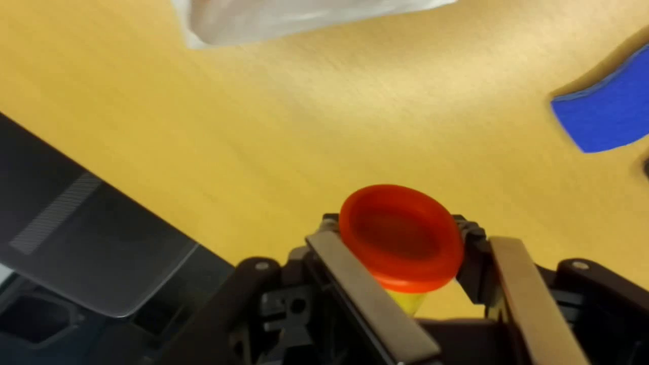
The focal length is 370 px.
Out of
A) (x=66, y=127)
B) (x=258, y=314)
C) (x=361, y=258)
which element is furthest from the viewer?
(x=66, y=127)

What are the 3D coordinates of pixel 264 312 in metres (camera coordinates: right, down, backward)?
(-0.018, 0.037, -0.109)

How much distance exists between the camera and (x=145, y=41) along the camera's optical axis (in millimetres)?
414

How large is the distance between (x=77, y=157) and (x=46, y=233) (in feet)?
0.540

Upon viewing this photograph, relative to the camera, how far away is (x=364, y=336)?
82 millimetres

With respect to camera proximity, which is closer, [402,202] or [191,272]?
[402,202]

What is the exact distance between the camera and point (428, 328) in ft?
0.303

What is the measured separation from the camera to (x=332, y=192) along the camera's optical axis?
502 millimetres

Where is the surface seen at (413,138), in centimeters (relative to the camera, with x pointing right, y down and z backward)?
(9.5, -5.0, -40.6)

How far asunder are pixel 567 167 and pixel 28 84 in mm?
681

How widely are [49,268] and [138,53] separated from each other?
0.463 m

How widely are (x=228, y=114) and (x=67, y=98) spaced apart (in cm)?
24.8

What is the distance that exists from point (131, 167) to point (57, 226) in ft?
0.702

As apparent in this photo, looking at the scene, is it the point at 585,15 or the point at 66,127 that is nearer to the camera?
the point at 585,15

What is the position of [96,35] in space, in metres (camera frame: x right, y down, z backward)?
(-0.263, -0.171, -0.426)

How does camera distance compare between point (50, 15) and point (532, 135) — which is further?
point (50, 15)

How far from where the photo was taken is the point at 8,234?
636 mm

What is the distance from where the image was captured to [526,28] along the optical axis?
0.302 m

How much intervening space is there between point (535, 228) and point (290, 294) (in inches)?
16.62

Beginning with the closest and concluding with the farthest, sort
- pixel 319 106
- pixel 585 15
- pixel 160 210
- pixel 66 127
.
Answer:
pixel 585 15 < pixel 319 106 < pixel 66 127 < pixel 160 210

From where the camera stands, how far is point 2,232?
2.074ft

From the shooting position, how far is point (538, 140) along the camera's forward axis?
0.366m

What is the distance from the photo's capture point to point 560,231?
0.438 m
